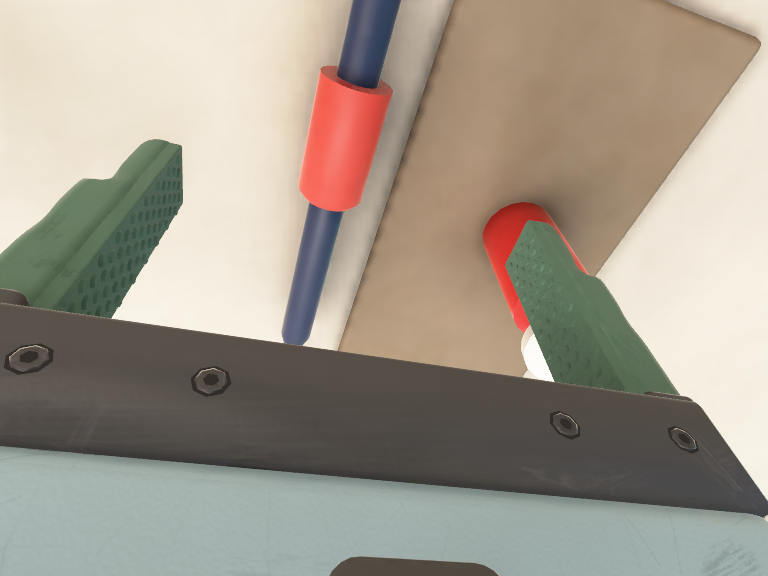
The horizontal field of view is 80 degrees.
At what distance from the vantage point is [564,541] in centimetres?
5.3

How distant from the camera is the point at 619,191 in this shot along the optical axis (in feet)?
0.743

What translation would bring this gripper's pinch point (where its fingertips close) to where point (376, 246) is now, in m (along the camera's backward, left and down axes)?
(-0.090, -0.004, 0.003)

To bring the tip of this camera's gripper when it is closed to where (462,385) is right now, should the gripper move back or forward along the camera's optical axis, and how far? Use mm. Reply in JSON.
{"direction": "back", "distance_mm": 82}

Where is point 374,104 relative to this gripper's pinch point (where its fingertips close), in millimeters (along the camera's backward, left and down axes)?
(-14, -4, -41)

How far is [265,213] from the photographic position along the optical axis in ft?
0.762

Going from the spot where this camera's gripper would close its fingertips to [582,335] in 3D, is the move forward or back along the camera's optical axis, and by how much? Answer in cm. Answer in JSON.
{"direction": "back", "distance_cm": 3.5}

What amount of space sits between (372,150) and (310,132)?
0.025 metres

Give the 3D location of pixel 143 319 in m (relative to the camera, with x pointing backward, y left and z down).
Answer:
(-0.272, 0.143, 0.019)

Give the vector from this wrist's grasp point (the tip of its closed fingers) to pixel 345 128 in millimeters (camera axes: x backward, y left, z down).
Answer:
(-17, 7, -33)

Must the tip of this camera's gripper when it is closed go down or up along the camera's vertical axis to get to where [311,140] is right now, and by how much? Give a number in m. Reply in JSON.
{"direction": "up", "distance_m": 0.032}

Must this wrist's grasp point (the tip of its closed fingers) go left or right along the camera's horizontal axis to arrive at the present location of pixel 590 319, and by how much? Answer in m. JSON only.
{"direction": "right", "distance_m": 0.060}

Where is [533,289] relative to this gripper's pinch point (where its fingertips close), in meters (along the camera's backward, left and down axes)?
(0.008, -0.054, 0.026)

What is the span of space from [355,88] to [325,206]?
4.8cm

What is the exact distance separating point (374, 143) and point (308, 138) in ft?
0.085

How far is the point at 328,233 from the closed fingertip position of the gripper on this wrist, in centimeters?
5.5

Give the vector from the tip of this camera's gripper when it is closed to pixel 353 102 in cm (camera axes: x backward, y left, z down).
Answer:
(-1.1, 0.3, -4.0)

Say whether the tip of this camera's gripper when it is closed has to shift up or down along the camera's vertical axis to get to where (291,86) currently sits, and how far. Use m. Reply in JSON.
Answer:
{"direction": "up", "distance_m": 0.061}

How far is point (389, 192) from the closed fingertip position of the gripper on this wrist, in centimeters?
8.2

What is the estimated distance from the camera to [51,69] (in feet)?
0.609
